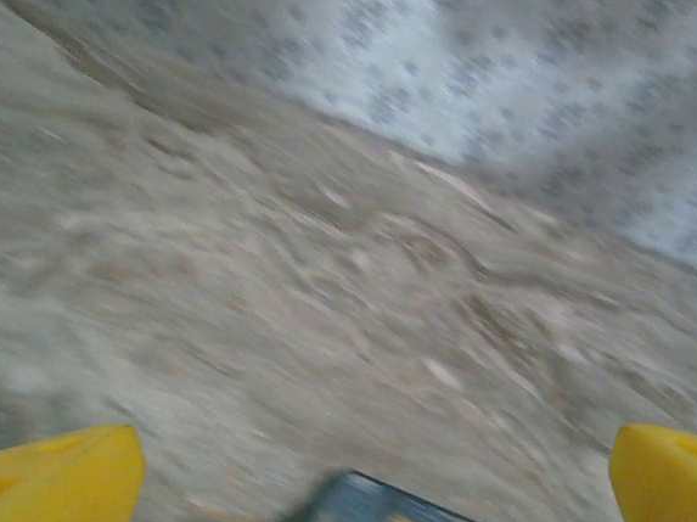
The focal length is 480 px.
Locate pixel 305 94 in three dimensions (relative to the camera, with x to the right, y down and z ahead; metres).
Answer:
(-0.043, -0.171, 0.495)

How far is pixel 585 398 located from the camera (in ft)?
1.325

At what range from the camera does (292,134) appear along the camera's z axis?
460mm

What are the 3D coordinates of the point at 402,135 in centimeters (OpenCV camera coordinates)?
(5.9, -13.7, 52.5)

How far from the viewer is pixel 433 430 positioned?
0.325 m

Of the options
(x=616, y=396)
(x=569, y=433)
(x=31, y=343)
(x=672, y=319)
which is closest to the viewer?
(x=31, y=343)

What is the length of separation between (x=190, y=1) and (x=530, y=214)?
415mm

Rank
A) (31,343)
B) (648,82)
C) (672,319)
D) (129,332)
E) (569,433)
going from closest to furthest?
(31,343) → (129,332) → (569,433) → (648,82) → (672,319)

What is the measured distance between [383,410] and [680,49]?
1.420 feet

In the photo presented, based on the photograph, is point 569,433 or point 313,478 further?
point 569,433

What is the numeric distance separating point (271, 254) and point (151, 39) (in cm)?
26.0

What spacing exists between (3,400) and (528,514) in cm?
31.9

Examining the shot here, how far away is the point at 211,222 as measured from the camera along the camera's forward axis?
0.357 meters

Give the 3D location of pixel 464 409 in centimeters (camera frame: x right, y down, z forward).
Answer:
(8.5, 10.9, 34.6)

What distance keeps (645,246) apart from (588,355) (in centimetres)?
27.9

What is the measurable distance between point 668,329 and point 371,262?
0.379 metres

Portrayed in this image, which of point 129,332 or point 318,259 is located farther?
point 318,259

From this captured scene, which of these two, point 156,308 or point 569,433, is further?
point 569,433

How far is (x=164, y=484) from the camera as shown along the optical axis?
0.243 metres

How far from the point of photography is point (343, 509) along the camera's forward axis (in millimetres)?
195

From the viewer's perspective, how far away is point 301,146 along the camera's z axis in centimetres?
45.3

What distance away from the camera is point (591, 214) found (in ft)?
1.953

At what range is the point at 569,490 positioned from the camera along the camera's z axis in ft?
1.112
